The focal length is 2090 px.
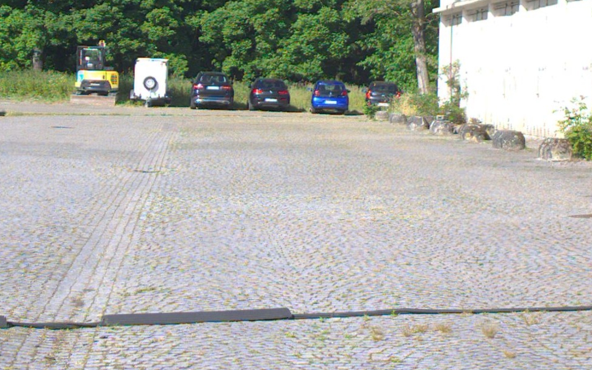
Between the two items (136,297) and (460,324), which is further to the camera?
(136,297)

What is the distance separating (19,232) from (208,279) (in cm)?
432

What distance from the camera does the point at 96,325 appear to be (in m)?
13.4

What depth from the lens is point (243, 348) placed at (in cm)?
1207

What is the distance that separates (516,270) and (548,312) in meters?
2.77

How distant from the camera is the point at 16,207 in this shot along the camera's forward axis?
23.7m

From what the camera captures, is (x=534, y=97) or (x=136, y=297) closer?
(x=136, y=297)

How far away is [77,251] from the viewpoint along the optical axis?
60.1ft

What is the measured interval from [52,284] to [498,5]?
163ft

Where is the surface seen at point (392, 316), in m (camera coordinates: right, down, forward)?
(0.63, 0.85, 13.75)

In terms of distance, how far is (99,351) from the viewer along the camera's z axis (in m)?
12.2

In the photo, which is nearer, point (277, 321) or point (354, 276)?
point (277, 321)

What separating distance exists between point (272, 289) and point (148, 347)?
306 centimetres

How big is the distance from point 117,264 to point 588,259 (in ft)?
13.1

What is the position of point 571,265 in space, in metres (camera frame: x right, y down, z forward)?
(2.25, 0.65, 17.25)

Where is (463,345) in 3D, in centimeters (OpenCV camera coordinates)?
(98, 93, 1230)

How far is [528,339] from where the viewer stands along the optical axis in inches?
495

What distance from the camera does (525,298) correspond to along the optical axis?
582 inches

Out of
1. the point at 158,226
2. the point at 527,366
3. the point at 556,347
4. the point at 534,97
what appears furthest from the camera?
the point at 534,97

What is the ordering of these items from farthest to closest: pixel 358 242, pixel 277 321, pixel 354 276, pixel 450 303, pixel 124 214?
pixel 124 214 → pixel 358 242 → pixel 354 276 → pixel 450 303 → pixel 277 321

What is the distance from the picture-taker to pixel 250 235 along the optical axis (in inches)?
795

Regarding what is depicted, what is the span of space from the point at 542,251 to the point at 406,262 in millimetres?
1670

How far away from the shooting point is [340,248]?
19.1 m
